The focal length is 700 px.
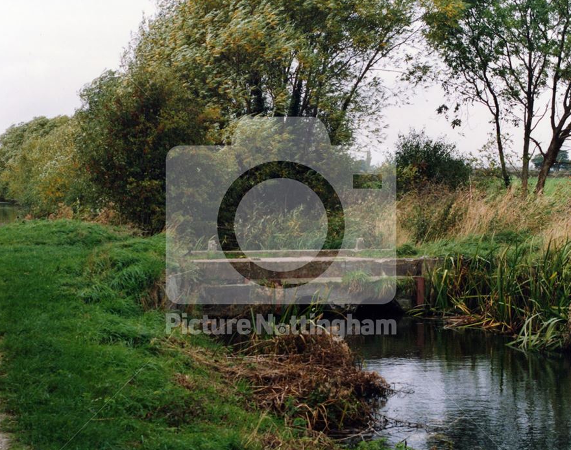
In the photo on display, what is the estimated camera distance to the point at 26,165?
104ft

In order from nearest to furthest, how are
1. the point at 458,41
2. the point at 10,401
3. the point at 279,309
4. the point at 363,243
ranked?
1. the point at 10,401
2. the point at 279,309
3. the point at 363,243
4. the point at 458,41

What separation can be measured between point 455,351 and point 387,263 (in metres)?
2.70

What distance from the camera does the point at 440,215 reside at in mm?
14139

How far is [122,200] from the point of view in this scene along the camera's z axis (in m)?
13.7

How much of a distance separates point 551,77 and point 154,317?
64.3ft

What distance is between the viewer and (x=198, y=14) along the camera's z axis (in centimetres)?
1847

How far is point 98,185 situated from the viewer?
13817mm

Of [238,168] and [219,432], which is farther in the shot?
[238,168]

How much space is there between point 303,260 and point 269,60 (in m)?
7.90

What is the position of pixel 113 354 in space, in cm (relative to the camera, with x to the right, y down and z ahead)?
(-158, 119, 639)

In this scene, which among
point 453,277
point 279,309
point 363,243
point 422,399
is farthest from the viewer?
point 363,243

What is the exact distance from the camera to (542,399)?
296 inches

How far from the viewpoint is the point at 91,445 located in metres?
4.51

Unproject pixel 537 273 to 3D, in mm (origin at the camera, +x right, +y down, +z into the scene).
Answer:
(3790, 722, 10529)

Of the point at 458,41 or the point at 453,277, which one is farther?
the point at 458,41

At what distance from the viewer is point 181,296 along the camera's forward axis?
931cm

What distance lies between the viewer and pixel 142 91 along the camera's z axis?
13637 mm

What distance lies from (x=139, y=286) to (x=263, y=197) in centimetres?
760

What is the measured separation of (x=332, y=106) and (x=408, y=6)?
12.0ft

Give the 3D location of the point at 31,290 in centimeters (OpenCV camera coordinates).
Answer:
(-312, 80, 855)

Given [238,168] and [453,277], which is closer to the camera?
[453,277]

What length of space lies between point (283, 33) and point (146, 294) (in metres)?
10.5
